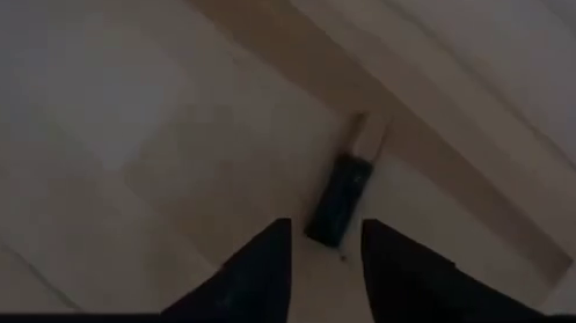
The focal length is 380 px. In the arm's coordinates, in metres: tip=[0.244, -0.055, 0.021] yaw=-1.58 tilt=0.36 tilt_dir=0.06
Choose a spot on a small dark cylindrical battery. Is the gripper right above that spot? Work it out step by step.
Small dark cylindrical battery: at (343, 192)
Spot straight below the gripper: (323, 220)
Error right in the image ≈ 0.007 m
Error up in the image ≈ 0.009 m
Image right, in the arm's axes = (cos(yaw), sin(yaw)) = (cos(-1.58), sin(-1.58)) = (-0.009, -1.000)
Image up, in the arm's axes = (-sin(yaw), cos(yaw)) = (1.000, -0.009)
Move = error right × image right + error up × image up = 0.007 × (-0.009, -1.000) + 0.009 × (1.000, -0.009) = (0.009, -0.007) m
Target = tip + move = (0.244, -0.055) + (0.009, -0.007) = (0.253, -0.062) m
Distance to move = √(0.009² + (-0.007)²) = 0.011 m
Lined up (within 0.02 m)? 0.011 < 0.02, so yes
